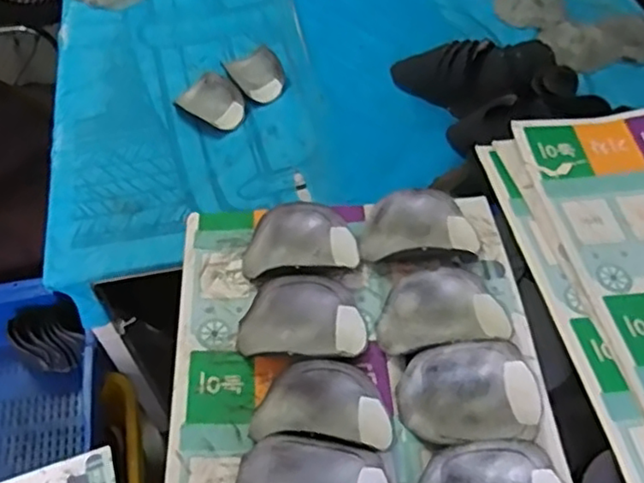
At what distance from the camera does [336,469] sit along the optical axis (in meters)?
0.60

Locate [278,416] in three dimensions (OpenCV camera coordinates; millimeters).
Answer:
(-46, 182, 662)

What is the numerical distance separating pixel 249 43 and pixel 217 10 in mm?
126

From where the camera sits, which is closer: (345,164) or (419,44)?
(345,164)

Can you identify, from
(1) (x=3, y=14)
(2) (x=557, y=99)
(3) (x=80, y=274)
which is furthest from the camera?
(1) (x=3, y=14)

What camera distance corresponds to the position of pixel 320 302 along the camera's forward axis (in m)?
0.72

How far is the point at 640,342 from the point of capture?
70.0 centimetres

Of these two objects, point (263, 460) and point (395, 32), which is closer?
point (263, 460)

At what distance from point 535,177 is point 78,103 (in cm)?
87.4

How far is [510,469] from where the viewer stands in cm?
61.1

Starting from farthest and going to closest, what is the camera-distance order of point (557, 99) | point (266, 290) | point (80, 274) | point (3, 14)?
point (3, 14) → point (557, 99) → point (80, 274) → point (266, 290)

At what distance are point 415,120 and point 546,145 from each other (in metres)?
0.34

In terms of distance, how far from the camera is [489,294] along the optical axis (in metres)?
0.74

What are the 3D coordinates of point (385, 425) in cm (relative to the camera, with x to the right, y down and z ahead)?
(6.2, 18.5, 64.8)

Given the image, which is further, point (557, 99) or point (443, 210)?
point (557, 99)

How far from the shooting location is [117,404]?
1.27 m

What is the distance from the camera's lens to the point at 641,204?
0.82 m

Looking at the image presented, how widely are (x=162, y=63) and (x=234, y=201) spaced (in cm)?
40.5

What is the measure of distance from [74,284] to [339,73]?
639mm

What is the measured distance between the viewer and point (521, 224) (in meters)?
0.79

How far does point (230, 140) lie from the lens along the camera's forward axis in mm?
1156

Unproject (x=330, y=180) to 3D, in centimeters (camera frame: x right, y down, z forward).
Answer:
(1.3, -10.3, 108.6)

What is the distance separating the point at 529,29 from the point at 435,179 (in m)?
0.50
